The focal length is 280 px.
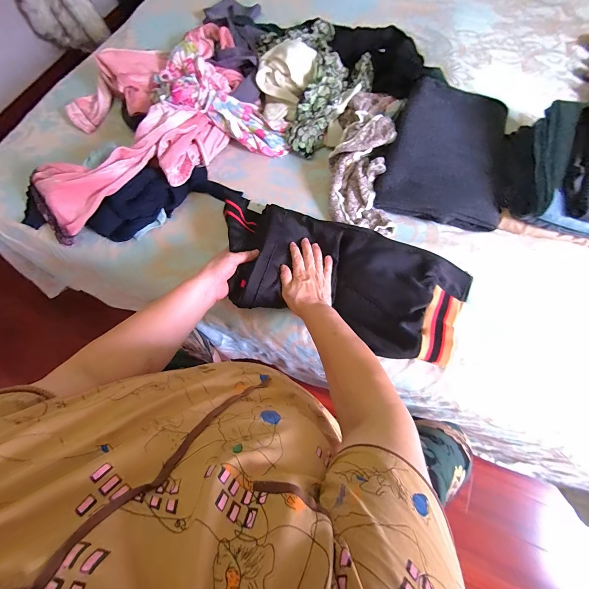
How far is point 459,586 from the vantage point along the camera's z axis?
0.181 m

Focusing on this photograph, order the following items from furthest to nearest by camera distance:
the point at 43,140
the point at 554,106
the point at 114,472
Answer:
the point at 43,140 > the point at 554,106 > the point at 114,472

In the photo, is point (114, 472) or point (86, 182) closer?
point (114, 472)

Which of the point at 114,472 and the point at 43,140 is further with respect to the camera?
the point at 43,140

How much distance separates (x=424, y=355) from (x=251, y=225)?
42.5 cm

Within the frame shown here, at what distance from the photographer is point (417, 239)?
0.596 metres

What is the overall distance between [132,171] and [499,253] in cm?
80.9

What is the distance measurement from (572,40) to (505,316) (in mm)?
933

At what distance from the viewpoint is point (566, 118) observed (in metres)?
0.533

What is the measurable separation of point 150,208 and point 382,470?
0.657 m

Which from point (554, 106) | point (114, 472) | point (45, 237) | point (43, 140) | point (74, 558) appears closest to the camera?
point (74, 558)

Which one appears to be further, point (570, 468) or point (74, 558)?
point (570, 468)

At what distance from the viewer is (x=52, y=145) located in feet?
2.501

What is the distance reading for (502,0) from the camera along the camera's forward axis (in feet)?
3.050

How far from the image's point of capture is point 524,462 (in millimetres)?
610

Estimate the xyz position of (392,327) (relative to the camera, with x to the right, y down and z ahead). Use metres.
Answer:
(0.181, 0.060, 0.510)

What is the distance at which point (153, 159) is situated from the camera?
2.056ft

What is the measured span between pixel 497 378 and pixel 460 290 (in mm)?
171

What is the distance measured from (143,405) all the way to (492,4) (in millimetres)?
1478

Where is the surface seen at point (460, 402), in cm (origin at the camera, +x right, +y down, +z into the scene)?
(30.4, 19.9, 50.9)

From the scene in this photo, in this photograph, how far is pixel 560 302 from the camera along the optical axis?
56.8cm

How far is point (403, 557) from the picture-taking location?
16.5cm

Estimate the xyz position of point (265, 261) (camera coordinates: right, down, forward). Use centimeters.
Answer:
(-5.4, -6.2, 51.7)
